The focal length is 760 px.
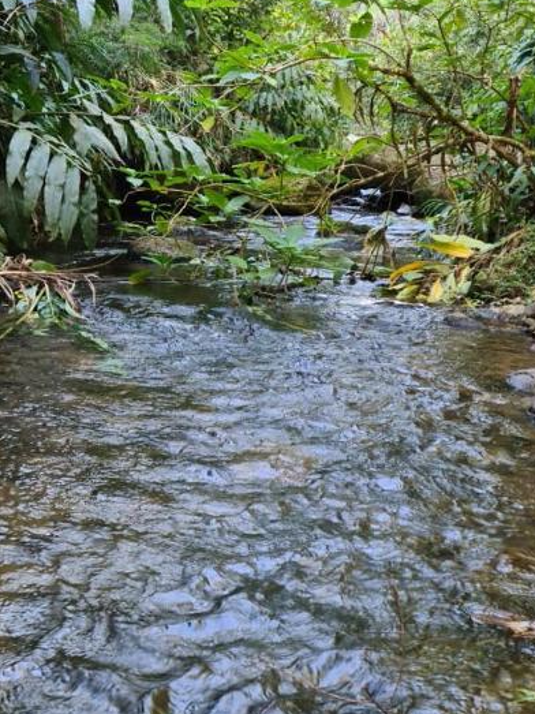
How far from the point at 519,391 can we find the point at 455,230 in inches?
120

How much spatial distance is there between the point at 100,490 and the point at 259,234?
2614 mm

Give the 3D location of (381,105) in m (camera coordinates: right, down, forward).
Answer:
(0.79, -1.73, 5.06)

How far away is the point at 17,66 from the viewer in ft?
14.3

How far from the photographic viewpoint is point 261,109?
893 cm

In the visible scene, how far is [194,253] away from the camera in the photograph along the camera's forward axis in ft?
17.6

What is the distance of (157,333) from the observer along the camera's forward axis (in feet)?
12.0

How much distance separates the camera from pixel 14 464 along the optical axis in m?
2.19

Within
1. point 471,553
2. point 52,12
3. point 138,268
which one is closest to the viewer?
point 471,553

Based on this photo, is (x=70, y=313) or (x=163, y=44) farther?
(x=163, y=44)

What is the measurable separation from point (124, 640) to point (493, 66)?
624cm

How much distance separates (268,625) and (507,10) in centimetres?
527

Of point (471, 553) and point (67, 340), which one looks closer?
point (471, 553)

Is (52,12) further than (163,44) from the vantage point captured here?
No

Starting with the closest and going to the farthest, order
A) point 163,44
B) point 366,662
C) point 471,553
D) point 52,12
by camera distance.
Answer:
point 366,662
point 471,553
point 52,12
point 163,44

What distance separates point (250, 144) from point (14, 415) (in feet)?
7.14

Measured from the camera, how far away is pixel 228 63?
3.95 meters

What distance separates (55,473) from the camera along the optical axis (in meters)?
2.15

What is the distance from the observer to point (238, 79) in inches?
156

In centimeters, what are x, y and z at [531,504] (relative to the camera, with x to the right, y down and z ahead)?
(72, 39, 212)

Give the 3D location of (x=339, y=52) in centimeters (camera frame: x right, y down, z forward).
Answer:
(38, -163, 390)

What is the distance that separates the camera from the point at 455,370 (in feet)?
10.7

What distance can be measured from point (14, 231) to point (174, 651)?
3447 millimetres
